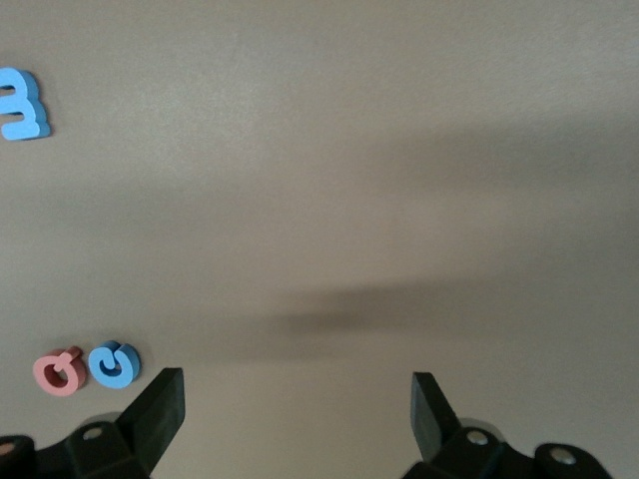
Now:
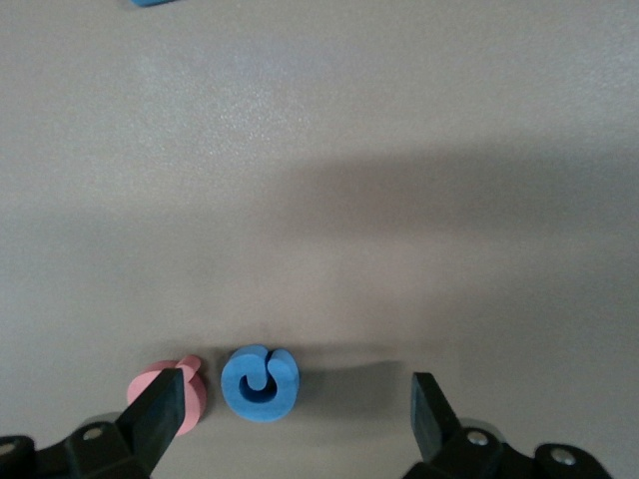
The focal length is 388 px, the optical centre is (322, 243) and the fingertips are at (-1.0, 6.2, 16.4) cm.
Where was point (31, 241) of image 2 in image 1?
out of view
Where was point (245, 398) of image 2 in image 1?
[103, 373]
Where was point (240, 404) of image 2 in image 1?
[100, 377]
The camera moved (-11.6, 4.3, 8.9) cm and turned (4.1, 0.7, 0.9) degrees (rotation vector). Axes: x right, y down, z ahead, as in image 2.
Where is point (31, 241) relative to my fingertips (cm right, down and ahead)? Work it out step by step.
Match in image 1: out of view, so can't triangulate
Depth by eye ≈ 16.1 cm
Right of the camera = (x − centre x) × depth / focal length = (31 − 322) × 16.1 / 388 = -12.1 cm
Down from the camera = (y − centre y) × depth / focal length = (241 − 243) × 16.1 / 388 = -0.1 cm
Offset = (right, down, depth) − fingertips = (-12.1, -0.1, 16.1) − (-1.0, 6.2, 16.4) = (-11.1, -6.3, -0.3) cm
Would closing now pinch that exact spot? no
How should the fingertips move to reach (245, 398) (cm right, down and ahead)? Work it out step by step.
Match in image 1: (103, 373)
Lens distortion: small
With the camera's turn undone = (103, 373) rotated by (-4.1, -0.7, -0.9) degrees = (93, 409)
Shift in x = 93 − 245 = -152 px
Pixels from centre = 93 − 322 = -229 px
Depth = (focal length × move right − pixels from centre × move ahead) / shift = (388 × (-11.6) − (-229) × 8.9) / (-152) = (-4500.8 − (-2038.1)) / (-152) = -2462.7 / (-152) = 16.2 cm
Right of the camera = (x − centre x) × depth / focal length = (245 − 322) × 16.2 / 388 = -3.2 cm
Down from the camera = (y − centre y) × depth / focal length = (398 − 243) × 16.2 / 388 = 6.5 cm
Offset = (right, down, depth) − fingertips = (-3.2, 6.5, 16.2) − (-1.0, 6.2, 16.4) = (-2.2, 0.3, -0.2) cm
Would closing now pinch that exact spot? maybe
